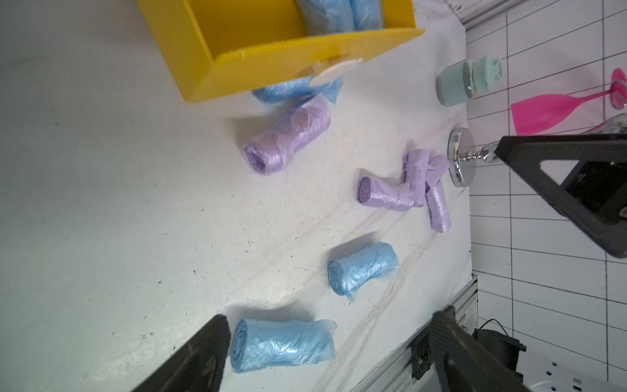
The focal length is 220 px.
By how much should the gripper move forward to bring its tips level with the lilac roll at (271, 149)? [meters]
0.136
How far must the arm move sideways so the gripper is aligned with the lilac roll at (271, 149)? [meters] Positive means left.
0.048
To center the gripper on the light blue crinkly plastic roll at (373, 262), go left or right?
right
If the end effector travels 0.1 m straight along where it's pointed, does it stop short of the light blue crinkly plastic roll at (373, 262)? Answer yes or no.
yes
